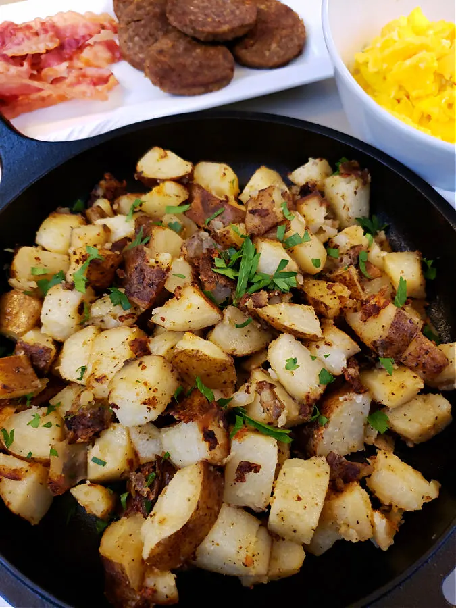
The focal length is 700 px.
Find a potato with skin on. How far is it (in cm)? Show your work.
Pixel: (182, 516)
Edges: (153, 565), (211, 466)
Size in the image = √((211 − 153)² + (565 − 466)²) = 115 px
Real size ≈ 4.9 cm
Distance from the camera = focal length × real size / size in the image = 700 × 4.9 / 115 = 29.8 cm
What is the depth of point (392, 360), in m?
0.349
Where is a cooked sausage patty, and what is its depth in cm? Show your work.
Pixel: (188, 65)
Edges: (146, 60), (234, 71)
Size in the image = √((234 − 146)² + (71 − 60)²) = 89 px
Real size ≈ 6.0 cm
Distance from the camera = focal length × real size / size in the image = 700 × 6.0 / 89 = 47.2 cm
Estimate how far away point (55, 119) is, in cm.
47.9
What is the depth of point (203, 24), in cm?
47.0
